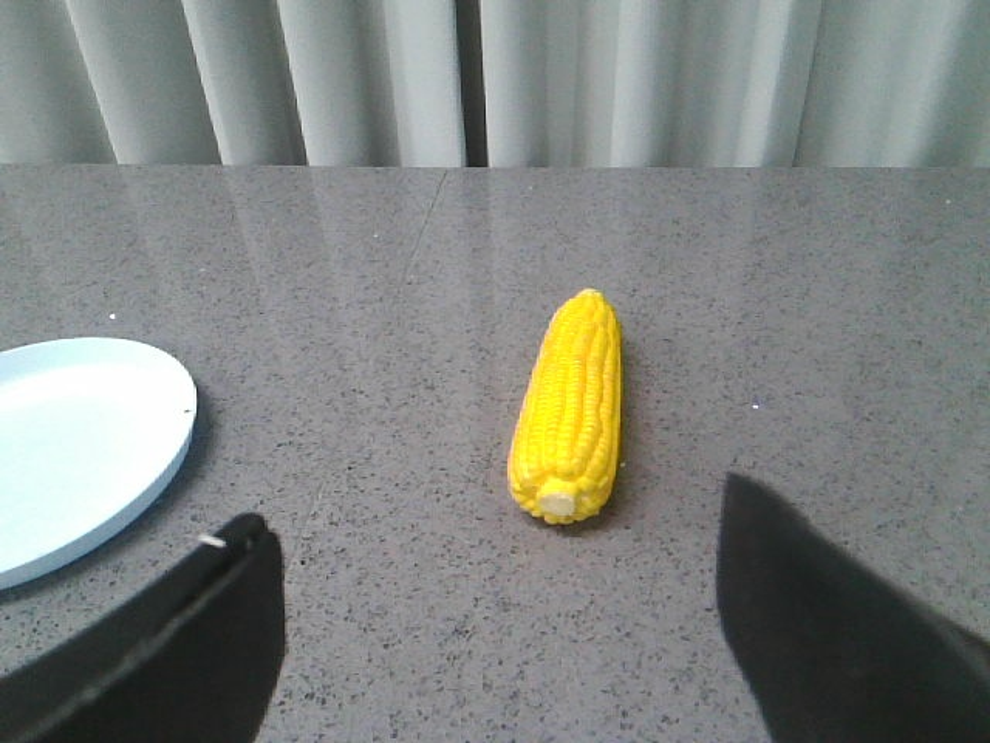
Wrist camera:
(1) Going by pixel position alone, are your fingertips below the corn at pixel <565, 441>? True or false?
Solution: true
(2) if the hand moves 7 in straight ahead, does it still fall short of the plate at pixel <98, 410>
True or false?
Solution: true
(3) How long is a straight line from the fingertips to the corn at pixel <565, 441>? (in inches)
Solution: 9.1 in
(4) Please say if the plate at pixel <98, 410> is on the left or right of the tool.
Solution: left
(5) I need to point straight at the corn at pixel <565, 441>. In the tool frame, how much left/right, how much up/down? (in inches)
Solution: right by 1.2 in, then down by 3.5 in
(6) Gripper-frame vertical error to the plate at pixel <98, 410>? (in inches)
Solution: down by 4.5 in
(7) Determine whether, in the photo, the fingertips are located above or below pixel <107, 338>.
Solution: below
